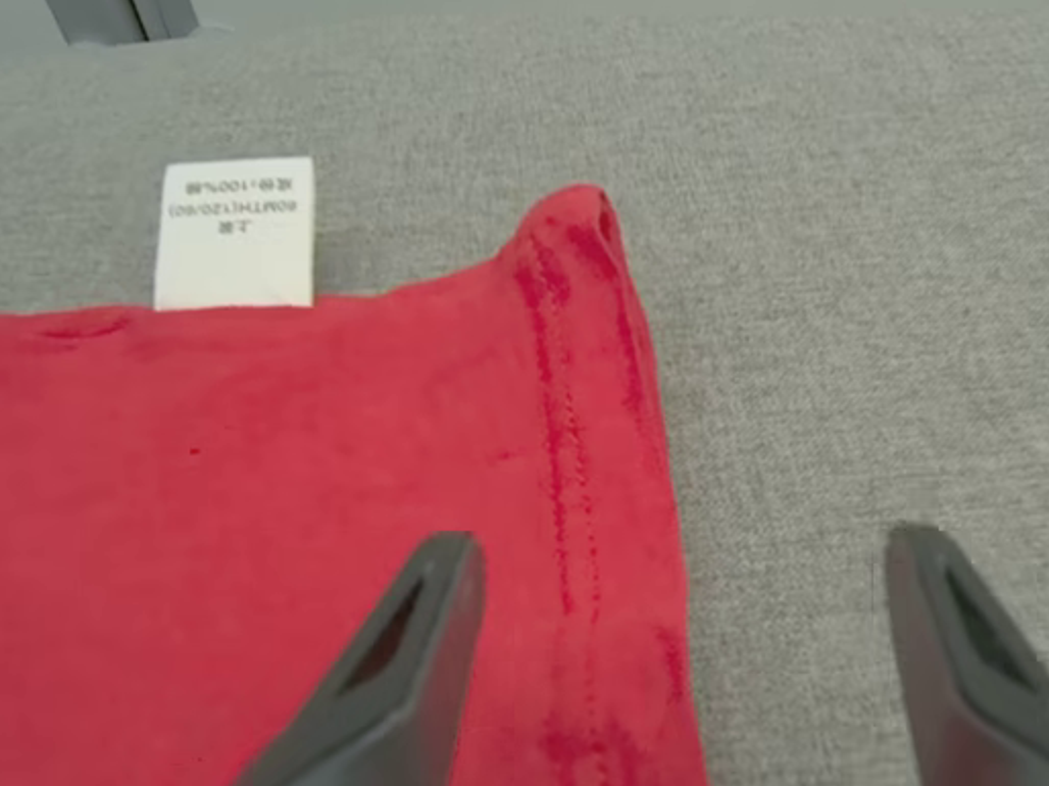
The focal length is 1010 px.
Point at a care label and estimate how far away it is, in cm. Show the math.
Position in the image: (237, 233)
Edges: (158, 232), (315, 232)
Size in the image = 315 - 158 = 157 px
Real size ~ 2.7 cm
Depth = focal length * real size / size in the image = 1010 * 2.7 / 157 = 17.4 cm
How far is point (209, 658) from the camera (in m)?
0.135
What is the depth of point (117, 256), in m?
0.195
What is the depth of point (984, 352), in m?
0.175
